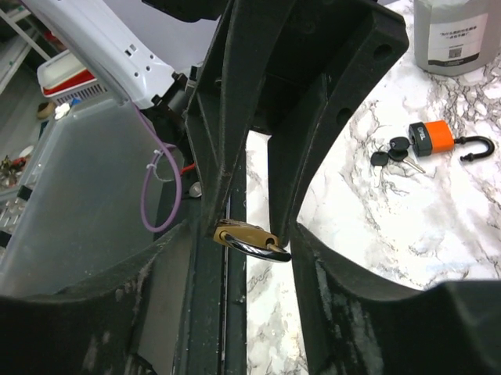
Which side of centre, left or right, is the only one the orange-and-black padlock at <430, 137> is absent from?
left
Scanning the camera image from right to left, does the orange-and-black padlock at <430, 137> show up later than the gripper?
no
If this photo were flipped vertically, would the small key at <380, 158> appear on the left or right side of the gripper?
right
